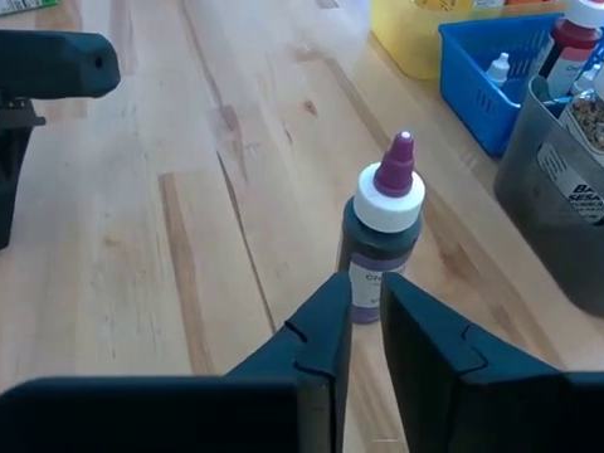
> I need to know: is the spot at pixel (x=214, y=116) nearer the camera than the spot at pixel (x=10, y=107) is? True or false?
False
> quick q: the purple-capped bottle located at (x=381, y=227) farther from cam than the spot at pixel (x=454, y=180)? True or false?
False
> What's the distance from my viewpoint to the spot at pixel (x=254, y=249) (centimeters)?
25.6 cm
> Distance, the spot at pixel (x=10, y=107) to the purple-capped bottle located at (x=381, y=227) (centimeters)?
19.9 cm
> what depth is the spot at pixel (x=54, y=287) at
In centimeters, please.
24.0 cm
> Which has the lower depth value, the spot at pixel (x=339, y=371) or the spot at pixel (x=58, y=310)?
The spot at pixel (x=339, y=371)
